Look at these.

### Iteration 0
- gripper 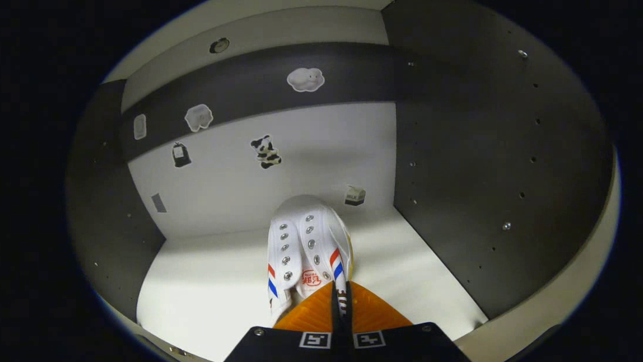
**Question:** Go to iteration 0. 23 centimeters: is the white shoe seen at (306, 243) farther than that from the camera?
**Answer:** Nope

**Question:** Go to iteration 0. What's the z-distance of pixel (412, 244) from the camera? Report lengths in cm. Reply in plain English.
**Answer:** Somewhere near 23.8 centimeters.


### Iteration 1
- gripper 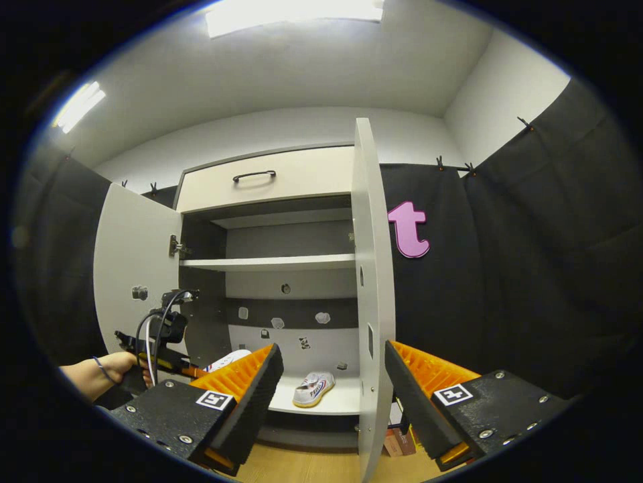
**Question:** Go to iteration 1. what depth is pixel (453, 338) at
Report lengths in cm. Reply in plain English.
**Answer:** Looks like 73.2 centimeters.

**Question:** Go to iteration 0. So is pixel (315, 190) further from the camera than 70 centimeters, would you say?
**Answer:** Nope


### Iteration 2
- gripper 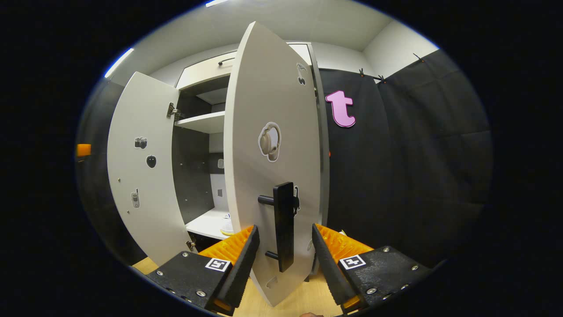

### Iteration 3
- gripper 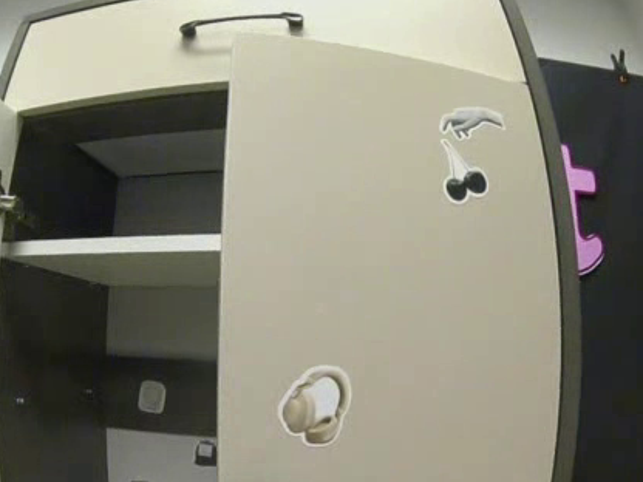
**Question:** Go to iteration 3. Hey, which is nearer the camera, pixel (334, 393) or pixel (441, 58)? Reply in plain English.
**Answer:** Pixel (334, 393) is nearer.

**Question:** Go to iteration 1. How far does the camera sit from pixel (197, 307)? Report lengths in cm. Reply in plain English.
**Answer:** I'd say 57.8 centimeters.

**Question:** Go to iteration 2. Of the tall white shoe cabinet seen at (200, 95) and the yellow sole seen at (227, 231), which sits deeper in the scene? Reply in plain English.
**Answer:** I think the tall white shoe cabinet.

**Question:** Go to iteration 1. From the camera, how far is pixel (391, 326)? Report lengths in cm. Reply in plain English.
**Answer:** That's 16.8 centimeters.

